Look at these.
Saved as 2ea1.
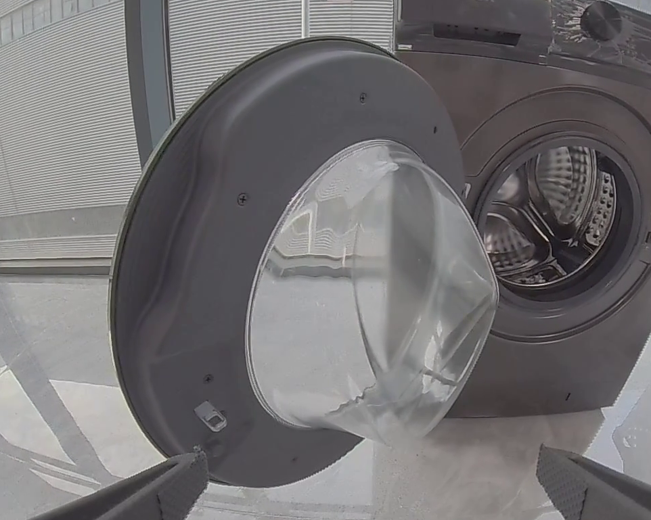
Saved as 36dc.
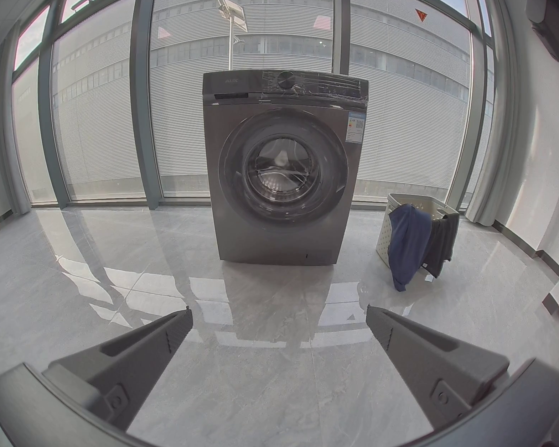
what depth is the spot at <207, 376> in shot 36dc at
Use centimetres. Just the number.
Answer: 45.6
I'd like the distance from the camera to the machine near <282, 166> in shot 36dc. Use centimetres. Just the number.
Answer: 69.7
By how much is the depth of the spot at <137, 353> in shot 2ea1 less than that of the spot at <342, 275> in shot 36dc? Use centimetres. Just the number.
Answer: 67.7
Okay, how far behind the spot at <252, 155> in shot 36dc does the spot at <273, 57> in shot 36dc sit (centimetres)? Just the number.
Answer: 35.8
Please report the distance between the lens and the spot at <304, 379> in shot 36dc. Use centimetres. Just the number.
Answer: 47.3
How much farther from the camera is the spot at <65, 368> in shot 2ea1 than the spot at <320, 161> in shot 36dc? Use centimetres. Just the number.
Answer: 25.5
